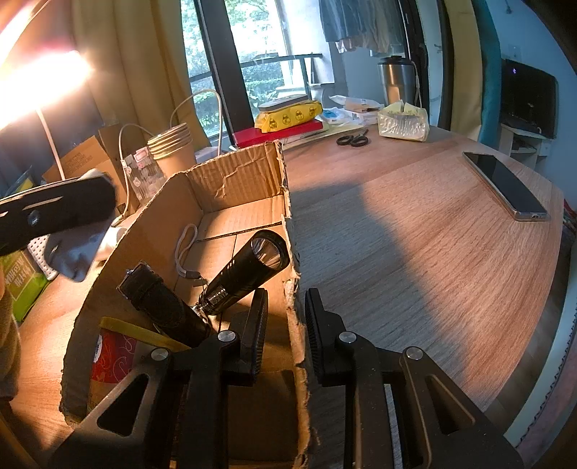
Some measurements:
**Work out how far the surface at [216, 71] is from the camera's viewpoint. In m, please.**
approx. 0.456 metres

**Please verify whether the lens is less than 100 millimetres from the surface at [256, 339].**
yes

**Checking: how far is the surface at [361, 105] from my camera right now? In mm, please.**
approx. 418 millimetres

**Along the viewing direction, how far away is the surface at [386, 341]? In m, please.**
approx. 0.114 metres

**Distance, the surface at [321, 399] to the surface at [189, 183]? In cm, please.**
approx. 24.9 centimetres

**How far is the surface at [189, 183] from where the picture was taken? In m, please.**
approx. 0.242 metres

